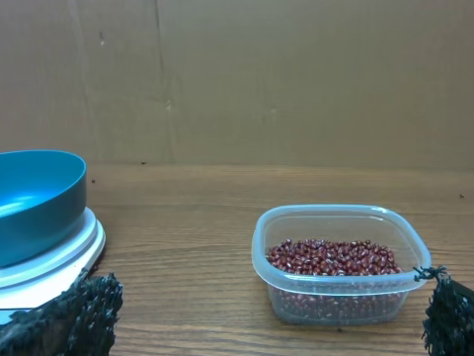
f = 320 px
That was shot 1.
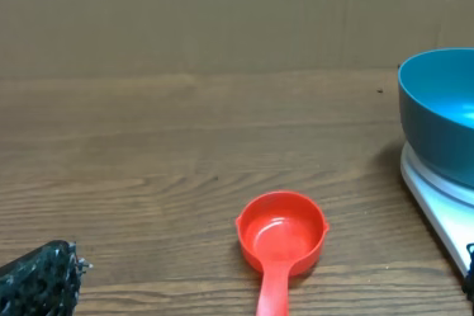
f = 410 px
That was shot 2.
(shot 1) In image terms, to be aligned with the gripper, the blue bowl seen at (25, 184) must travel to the right.
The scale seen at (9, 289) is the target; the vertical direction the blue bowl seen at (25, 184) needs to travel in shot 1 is down.
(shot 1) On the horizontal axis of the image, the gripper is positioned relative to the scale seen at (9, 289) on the right.
